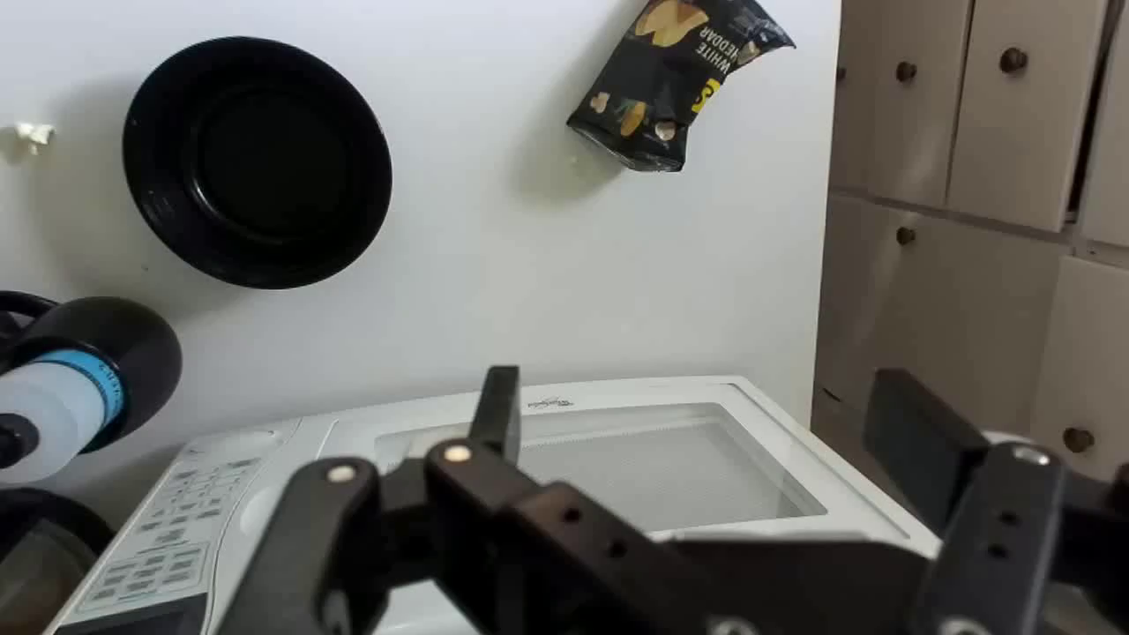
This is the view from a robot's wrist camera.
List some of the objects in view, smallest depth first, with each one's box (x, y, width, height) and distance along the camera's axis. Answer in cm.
1. white plastic bottle: [0, 351, 122, 133], 37.7 cm
2. black snack bag: [567, 0, 228, 172], 50.9 cm
3. black bowl: [123, 37, 269, 251], 51.5 cm
4. white microwave: [46, 377, 893, 258], 57.7 cm
5. white cabinet: [1032, 258, 97, 221], 69.9 cm
6. white cabinet: [948, 0, 158, 232], 70.4 cm
7. white cabinet: [817, 198, 249, 234], 82.2 cm
8. white cabinet: [865, 0, 105, 206], 84.8 cm
9. white cabinet: [830, 0, 47, 189], 96.9 cm

